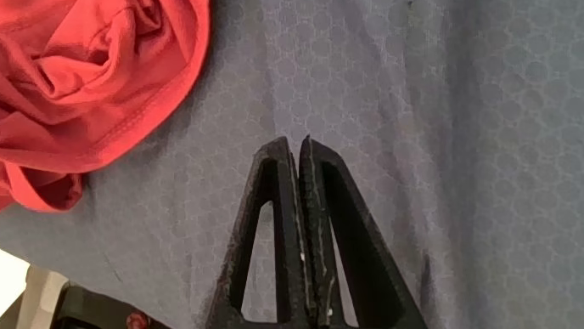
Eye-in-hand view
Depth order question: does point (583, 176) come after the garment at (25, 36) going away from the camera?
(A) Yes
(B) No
(B) No
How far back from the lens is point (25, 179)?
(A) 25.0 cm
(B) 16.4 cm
(A) 25.0 cm
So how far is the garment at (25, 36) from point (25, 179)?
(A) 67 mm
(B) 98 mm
(A) 67 mm
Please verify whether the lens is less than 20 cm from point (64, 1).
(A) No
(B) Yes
(A) No
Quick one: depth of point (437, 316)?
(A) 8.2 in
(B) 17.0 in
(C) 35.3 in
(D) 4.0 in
(A) 8.2 in
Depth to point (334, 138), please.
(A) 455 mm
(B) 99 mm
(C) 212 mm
(C) 212 mm
